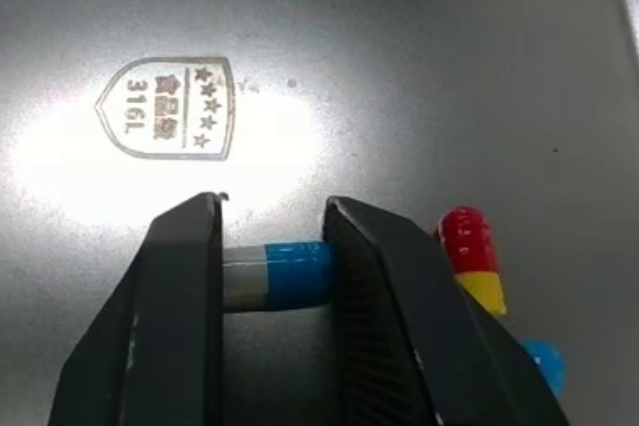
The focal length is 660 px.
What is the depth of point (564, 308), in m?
0.104
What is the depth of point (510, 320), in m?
0.103
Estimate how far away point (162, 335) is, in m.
0.067
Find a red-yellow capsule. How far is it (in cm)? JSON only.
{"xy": [463, 231], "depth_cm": 10.2}
